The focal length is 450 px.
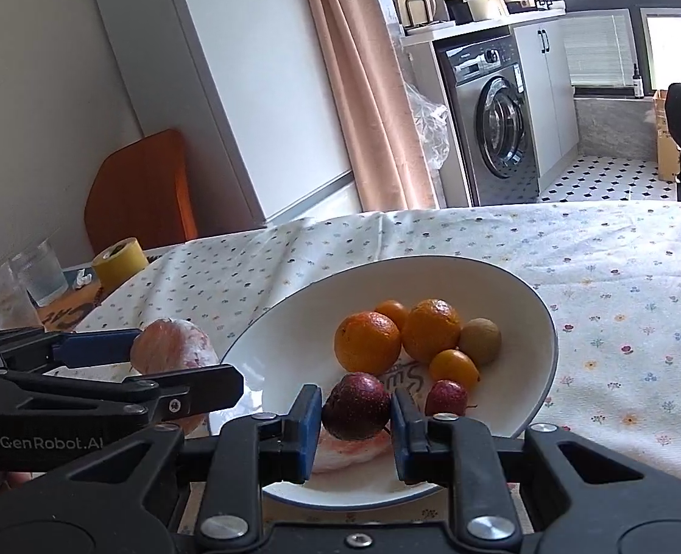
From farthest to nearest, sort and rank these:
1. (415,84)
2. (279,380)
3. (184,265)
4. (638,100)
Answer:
(638,100)
(415,84)
(184,265)
(279,380)

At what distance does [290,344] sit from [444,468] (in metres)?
0.237

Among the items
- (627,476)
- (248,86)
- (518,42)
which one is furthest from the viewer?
(518,42)

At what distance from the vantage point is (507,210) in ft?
1.456

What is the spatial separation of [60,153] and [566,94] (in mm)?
2469

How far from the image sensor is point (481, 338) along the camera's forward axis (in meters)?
0.254

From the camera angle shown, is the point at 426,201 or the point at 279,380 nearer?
the point at 279,380

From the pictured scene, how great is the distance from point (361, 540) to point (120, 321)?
509 mm

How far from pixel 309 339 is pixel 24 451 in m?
0.232

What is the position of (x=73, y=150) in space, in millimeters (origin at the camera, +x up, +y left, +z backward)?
(401, 842, -1214)

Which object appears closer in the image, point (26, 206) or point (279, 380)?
point (279, 380)

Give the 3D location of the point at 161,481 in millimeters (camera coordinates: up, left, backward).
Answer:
(-36, 32, -70)

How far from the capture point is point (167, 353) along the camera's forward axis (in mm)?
199

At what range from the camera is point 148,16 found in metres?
0.981

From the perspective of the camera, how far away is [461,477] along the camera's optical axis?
0.230ft

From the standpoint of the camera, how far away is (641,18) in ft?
5.879

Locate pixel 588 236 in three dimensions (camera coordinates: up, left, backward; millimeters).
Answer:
(37, -217, -357)

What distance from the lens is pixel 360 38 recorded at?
1143mm

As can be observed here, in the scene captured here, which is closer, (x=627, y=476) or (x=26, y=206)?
(x=627, y=476)

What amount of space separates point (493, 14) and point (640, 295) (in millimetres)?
1871

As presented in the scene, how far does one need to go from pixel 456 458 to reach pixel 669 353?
0.730ft

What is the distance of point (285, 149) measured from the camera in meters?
1.128

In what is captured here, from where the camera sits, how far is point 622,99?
6.833ft
